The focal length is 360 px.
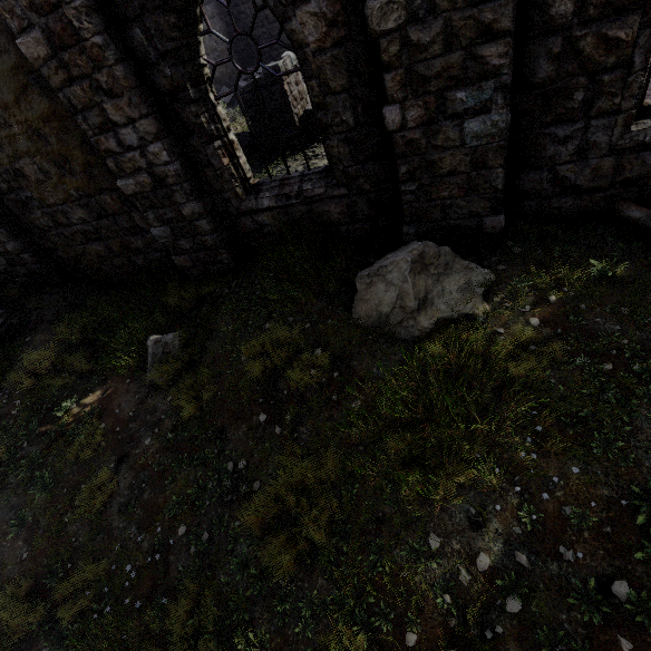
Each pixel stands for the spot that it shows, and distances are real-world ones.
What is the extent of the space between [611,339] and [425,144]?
3.04m

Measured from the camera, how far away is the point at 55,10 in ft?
14.1

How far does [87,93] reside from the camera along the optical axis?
197 inches

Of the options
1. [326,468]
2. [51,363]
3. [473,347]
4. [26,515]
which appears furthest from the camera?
[51,363]

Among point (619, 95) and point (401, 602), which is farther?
point (619, 95)

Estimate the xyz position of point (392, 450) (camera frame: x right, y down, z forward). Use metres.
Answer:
(0.62, 1.16, 3.32)

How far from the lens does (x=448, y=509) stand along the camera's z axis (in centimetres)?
327

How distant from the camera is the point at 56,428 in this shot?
5898 mm

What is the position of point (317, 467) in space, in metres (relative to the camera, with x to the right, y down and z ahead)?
(-0.10, 1.49, 3.72)

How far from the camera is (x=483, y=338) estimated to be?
4.28 meters

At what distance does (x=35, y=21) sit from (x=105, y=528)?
6696 mm

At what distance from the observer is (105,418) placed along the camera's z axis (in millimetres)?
6002

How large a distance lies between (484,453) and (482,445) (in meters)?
0.29

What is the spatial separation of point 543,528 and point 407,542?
3.65 ft

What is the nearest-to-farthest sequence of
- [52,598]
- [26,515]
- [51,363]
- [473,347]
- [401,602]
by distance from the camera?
[401,602] → [473,347] → [52,598] → [26,515] → [51,363]

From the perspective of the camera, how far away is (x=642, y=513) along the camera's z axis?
2725mm

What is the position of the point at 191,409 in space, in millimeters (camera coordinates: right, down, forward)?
(-2057, 1285, 5353)

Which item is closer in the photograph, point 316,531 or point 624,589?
point 624,589

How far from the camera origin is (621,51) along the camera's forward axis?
3.78m

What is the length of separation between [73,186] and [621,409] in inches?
354

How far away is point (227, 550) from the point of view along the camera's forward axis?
4.00 meters

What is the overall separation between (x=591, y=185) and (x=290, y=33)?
13.9ft

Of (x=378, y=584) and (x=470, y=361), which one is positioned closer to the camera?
(x=378, y=584)
